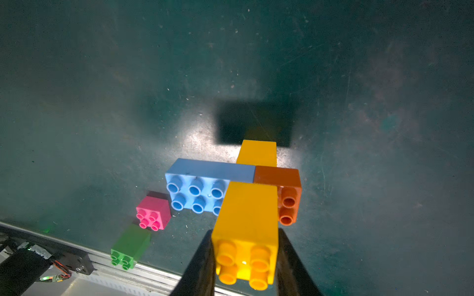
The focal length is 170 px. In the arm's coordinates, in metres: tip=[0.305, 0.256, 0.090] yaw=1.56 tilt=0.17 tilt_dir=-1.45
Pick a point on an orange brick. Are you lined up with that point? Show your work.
Orange brick: pixel (282, 179)
Spot straight below the gripper: (240, 240)
Error right in the image ≈ 0.022 m
Error up in the image ≈ 0.024 m
Image right, in the arm's axes = (cos(yaw), sin(yaw)) = (cos(1.56), sin(1.56)) = (0.011, 1.000)
Image up, in the arm's axes = (-sin(yaw), cos(yaw)) = (-1.000, 0.011)
Move = error right × image right + error up × image up = 0.022 × (0.011, 1.000) + 0.024 × (-1.000, 0.011) = (-0.024, 0.022) m
New position = tip + move = (0.305, 0.256) + (-0.024, 0.022) = (0.281, 0.278) m
Length of the move = √((-0.024)² + 0.022²) = 0.033 m
Lined up (within 0.02 m)? 0.033 ≥ 0.02, so no
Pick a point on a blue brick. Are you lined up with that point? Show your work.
Blue brick: pixel (197, 185)
Spot straight below the gripper: (240, 240)
Error right in the image ≈ -0.031 m
Error up in the image ≈ 0.020 m
Image right, in the arm's axes = (cos(yaw), sin(yaw)) = (cos(1.56), sin(1.56)) = (0.011, 1.000)
Image up, in the arm's axes = (-sin(yaw), cos(yaw)) = (-1.000, 0.011)
Move = error right × image right + error up × image up = -0.031 × (0.011, 1.000) + 0.020 × (-1.000, 0.011) = (-0.020, -0.031) m
New position = tip + move = (0.305, 0.256) + (-0.020, -0.031) = (0.285, 0.225) m
Length of the move = √((-0.020)² + (-0.031)²) = 0.037 m
Lined up (within 0.02 m)? 0.037 ≥ 0.02, so no
